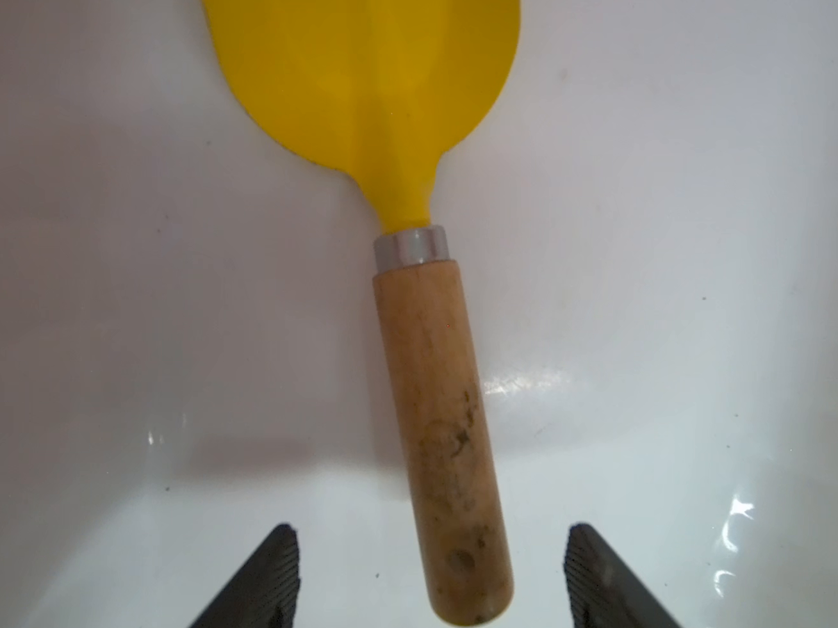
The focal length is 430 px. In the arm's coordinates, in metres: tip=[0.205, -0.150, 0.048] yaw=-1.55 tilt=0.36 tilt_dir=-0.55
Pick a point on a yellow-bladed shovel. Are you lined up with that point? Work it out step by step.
Yellow-bladed shovel: at (438, 436)
Where the gripper would land: (426, 536)
Gap right in the image: about 0.003 m
Gap up in the image: about 0.022 m
Image right, in the arm's axes = (cos(yaw), sin(yaw)) = (cos(-1.55), sin(-1.55)) = (0.021, -1.000)
Image up, in the arm's axes = (-sin(yaw), cos(yaw)) = (1.000, 0.021)
Move = gap right * image right + gap up * image up = 0.003 * (0.021, -1.000) + 0.022 * (1.000, 0.021) = (0.022, -0.003) m
Target = tip + move = (0.205, -0.150) + (0.022, -0.003) = (0.227, -0.153) m
Length of the move = sqrt(0.022^2 + (-0.003)^2) = 0.022 m
Lined up (within 0.02 m)? 0.022 >= 0.02, so no
